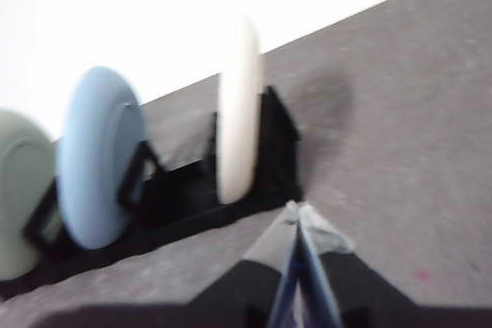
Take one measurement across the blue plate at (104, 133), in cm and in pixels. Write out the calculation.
Physical size ≈ 17.8 cm
Edges: (80, 244), (118, 74)
Apparent size = sqrt((118 - 80)^2 + (244 - 74)^2) = 174 px
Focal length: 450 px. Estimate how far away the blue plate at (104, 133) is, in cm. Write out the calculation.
Distance from the camera = focal length * physical size / apparent size = 450 * 17.8 / 174 = 46.0 cm
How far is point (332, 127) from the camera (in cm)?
53.2
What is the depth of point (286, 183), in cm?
44.7
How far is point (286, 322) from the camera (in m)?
0.11
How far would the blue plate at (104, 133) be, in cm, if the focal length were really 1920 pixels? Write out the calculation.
Distance from the camera = focal length * physical size / apparent size = 1920 * 17.8 / 174 = 196.4 cm
